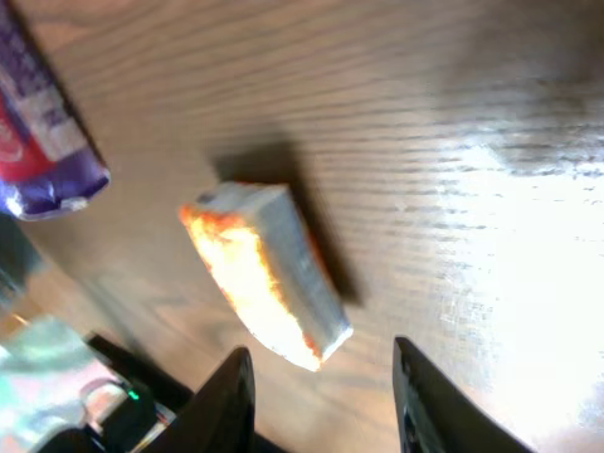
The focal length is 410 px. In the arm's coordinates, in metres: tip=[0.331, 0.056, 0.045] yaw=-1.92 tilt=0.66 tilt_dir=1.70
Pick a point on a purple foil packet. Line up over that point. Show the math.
Purple foil packet: at (0, 136)
Going straight down, the gripper lands at: (416, 234)
Error right in the image ~ -0.205 m
Error up in the image ~ -0.012 m (measured in the arm's xy plane; from this camera angle, the point appears above the landing spot)
Image right, in the arm's axes = (cos(yaw), sin(yaw)) = (cos(-1.92), sin(-1.92)) = (-0.342, -0.940)
Image up, in the arm's axes = (-sin(yaw), cos(yaw)) = (0.940, -0.342)
Move = error right * image right + error up * image up = -0.205 * (-0.342, -0.940) + (-0.012) * (0.940, -0.342) = (0.059, 0.197) m
New position = tip + move = (0.331, 0.056) + (0.059, 0.197) = (0.390, 0.253) m
Length of the move = sqrt(0.059**2 + 0.197**2) = 0.206 m
Lined up before moving (within 0.02 m)? 0.206 >= 0.02, so no
